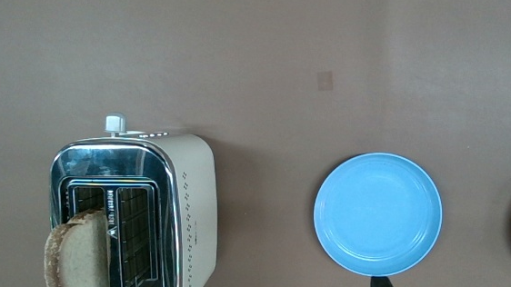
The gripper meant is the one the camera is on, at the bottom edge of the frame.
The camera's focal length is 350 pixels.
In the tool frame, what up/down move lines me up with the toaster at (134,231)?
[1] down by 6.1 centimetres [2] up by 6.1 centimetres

1

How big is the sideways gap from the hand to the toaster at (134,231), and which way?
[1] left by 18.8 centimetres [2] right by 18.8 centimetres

1

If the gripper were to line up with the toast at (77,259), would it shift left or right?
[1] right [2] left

2

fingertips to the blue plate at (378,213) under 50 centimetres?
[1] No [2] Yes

2

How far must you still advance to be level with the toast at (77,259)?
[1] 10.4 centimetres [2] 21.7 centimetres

2

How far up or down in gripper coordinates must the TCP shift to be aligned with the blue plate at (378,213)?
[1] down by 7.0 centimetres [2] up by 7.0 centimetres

1

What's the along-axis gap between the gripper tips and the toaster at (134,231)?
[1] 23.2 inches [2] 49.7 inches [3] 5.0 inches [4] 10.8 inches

4

